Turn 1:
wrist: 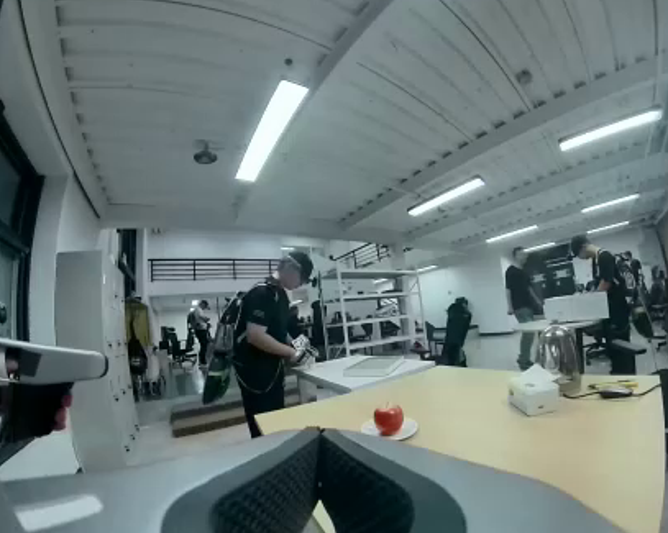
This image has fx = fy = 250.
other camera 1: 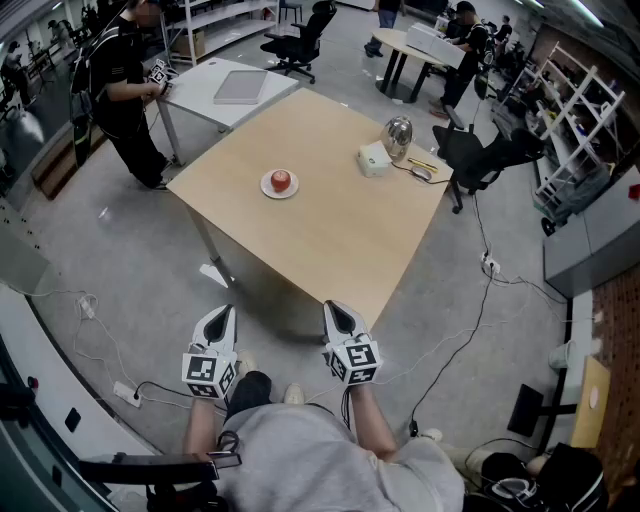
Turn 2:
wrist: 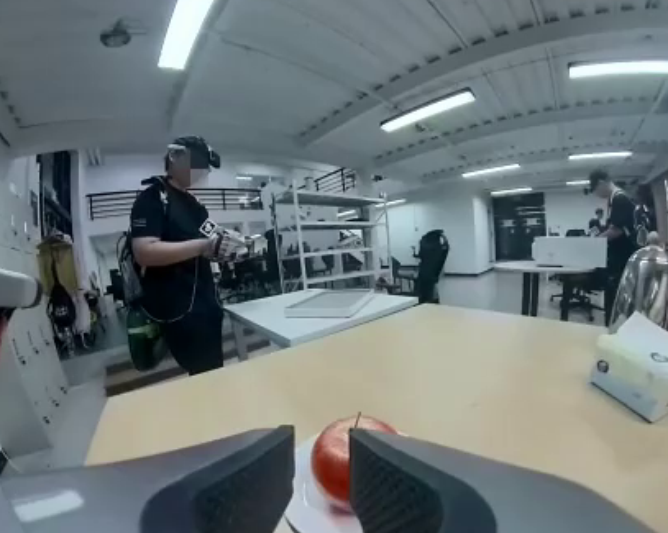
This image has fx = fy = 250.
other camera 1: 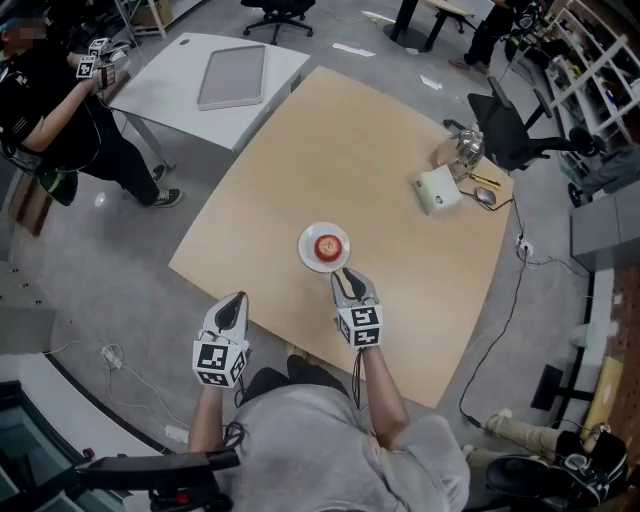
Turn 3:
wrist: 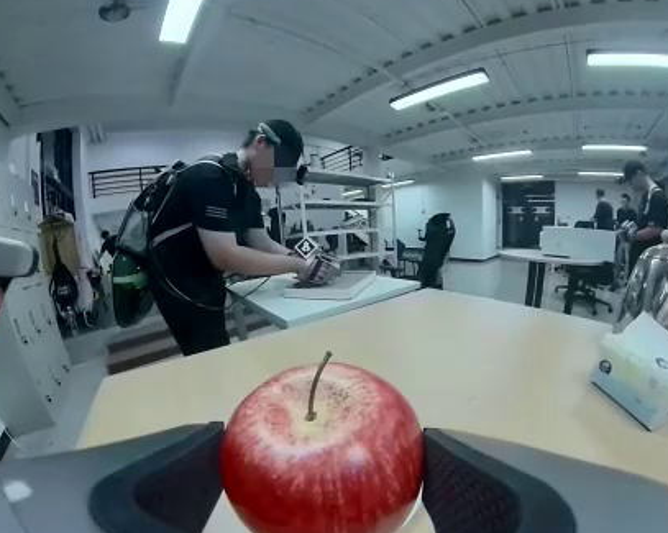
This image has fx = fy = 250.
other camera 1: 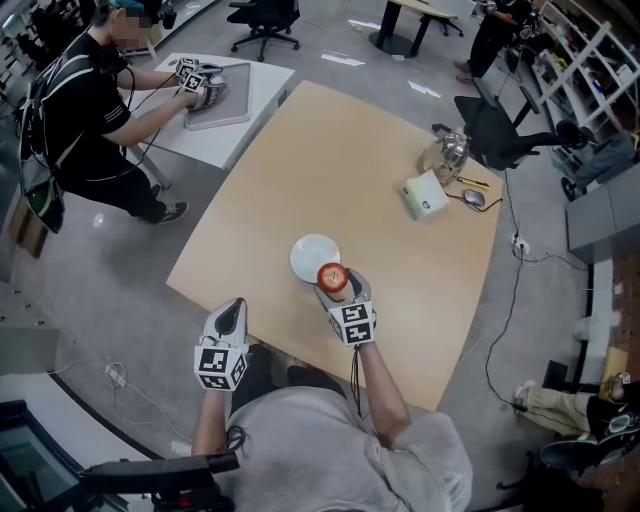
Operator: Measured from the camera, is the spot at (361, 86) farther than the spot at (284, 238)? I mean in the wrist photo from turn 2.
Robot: No
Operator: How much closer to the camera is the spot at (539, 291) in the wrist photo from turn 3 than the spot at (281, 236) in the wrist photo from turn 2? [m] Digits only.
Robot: 1.63
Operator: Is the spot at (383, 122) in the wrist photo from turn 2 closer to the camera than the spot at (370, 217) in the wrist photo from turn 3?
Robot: Yes
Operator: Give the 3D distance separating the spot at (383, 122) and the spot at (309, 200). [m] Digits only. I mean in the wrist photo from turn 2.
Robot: 1.48
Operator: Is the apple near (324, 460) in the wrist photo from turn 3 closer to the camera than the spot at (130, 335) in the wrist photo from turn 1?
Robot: Yes
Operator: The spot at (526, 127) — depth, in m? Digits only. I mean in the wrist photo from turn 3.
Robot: 3.60
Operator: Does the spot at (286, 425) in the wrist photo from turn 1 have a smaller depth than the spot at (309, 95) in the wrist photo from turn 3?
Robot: Yes
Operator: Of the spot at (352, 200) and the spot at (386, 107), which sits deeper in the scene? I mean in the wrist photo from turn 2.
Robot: spot at (352, 200)
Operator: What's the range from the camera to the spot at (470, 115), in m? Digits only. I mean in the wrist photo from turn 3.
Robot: 3.59
